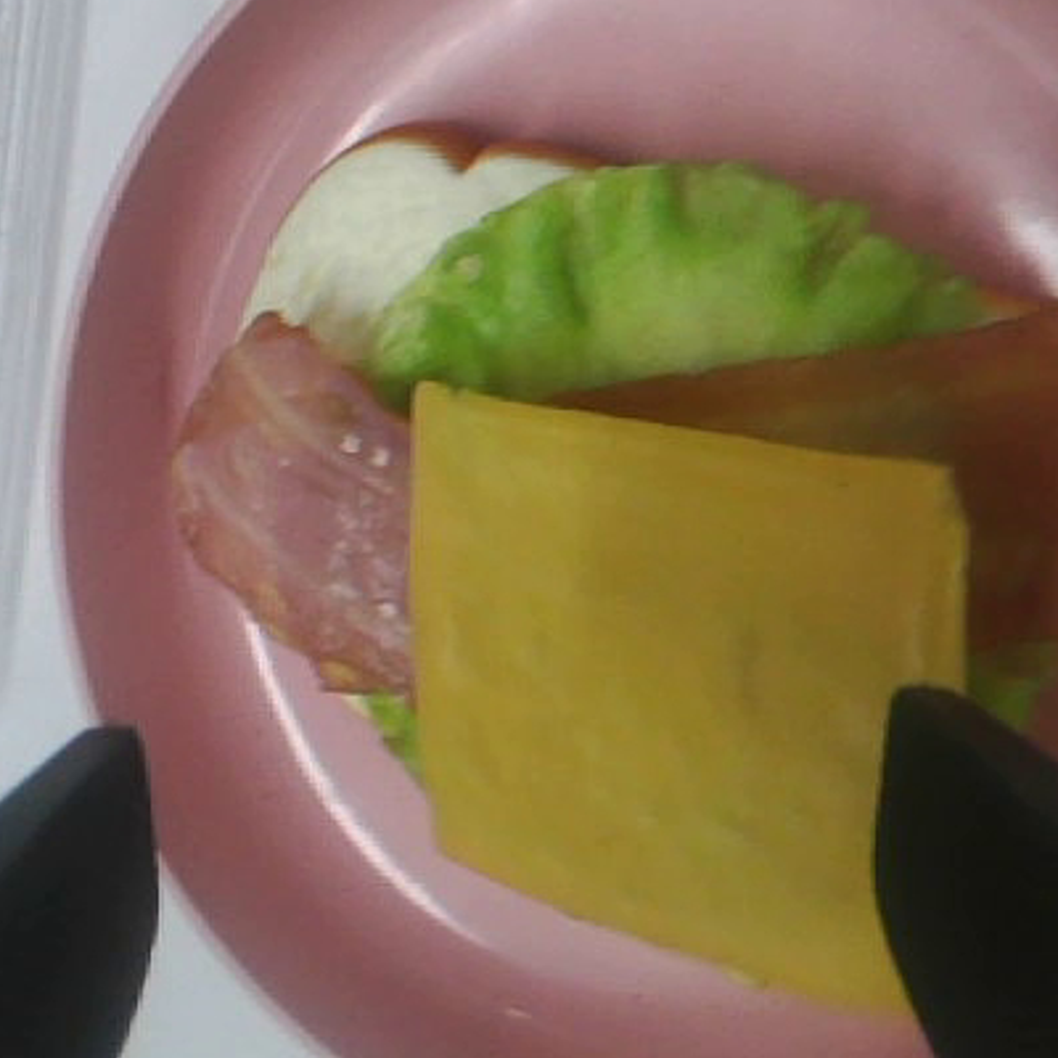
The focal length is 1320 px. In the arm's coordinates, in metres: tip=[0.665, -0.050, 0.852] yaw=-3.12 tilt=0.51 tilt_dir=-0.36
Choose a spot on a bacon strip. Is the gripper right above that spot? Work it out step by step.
Bacon strip: at (292, 461)
Where the gripper would land: (688, 627)
Gap right in the picture: about -0.075 m
Gap up in the picture: about 0.012 m
Picture right, in the arm's axes = (cos(yaw), sin(yaw)) = (cos(-3.12), sin(-3.12)) = (-1.000, -0.022)
Picture up, in the arm's axes = (-sin(yaw), cos(yaw)) = (0.022, -1.000)
Move = gap right * picture right + gap up * picture up = -0.075 * (-1.000, -0.022) + 0.012 * (0.022, -1.000) = (0.075, -0.010) m
Goal = tip + move = (0.665, -0.050) + (0.075, -0.010) = (0.740, -0.060) m
Distance to move = sqrt(0.075^2 + (-0.010)^2) = 0.076 m
Lined up (within 0.02 m)? 0.076 >= 0.02, so no
